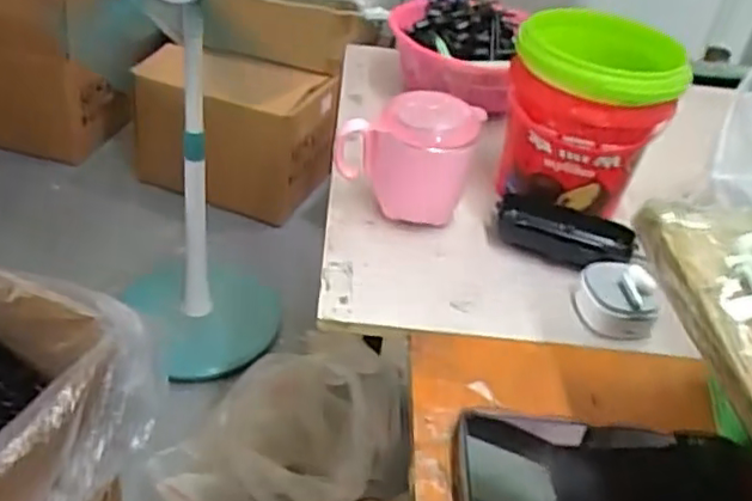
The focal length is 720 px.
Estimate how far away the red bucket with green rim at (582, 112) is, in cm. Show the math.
Endpoints: (614, 15), (570, 208)
Real size ~ 16.9 cm
Size in pixels = sqrt((614 - 570)**2 + (208 - 15)**2) = 198 px
Depth = focal length * real size / size in pixels = 720 * 16.9 / 198 = 61.5 cm
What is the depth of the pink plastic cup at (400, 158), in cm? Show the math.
Endpoints: (337, 131), (467, 176)
Real size ~ 11.3 cm
Size in pixels = sqrt((467 - 337)**2 + (176 - 131)**2) = 138 px
Depth = focal length * real size / size in pixels = 720 * 11.3 / 138 = 59.0 cm
